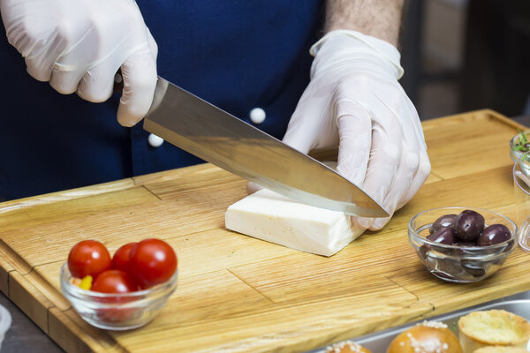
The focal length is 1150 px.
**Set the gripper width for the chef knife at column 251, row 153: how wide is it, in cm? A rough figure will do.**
4 cm

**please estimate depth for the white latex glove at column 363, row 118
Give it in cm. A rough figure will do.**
96 cm

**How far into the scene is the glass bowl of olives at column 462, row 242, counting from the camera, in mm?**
859 mm

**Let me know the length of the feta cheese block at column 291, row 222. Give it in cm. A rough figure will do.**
11 cm

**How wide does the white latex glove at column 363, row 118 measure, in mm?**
107 mm

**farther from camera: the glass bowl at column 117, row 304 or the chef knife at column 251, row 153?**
The chef knife

